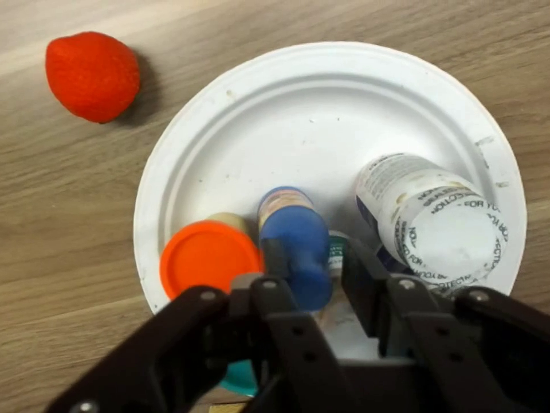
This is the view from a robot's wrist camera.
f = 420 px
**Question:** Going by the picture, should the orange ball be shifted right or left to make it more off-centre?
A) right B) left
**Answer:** B

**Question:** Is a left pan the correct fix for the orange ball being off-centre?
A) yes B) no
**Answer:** A

